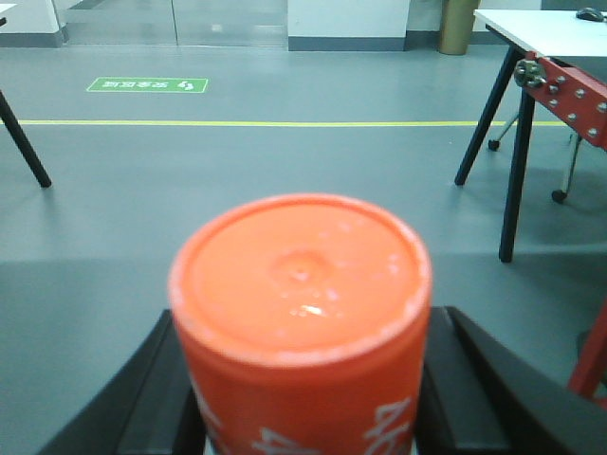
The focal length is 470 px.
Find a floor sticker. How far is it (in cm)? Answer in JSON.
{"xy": [147, 84], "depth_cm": 315.4}
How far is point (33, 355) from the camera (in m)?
1.343
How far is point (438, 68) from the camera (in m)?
3.480
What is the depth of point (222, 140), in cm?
247.2
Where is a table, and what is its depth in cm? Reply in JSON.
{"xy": [541, 28], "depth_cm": 145.3}
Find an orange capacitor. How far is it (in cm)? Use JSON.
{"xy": [302, 314], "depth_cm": 8.4}
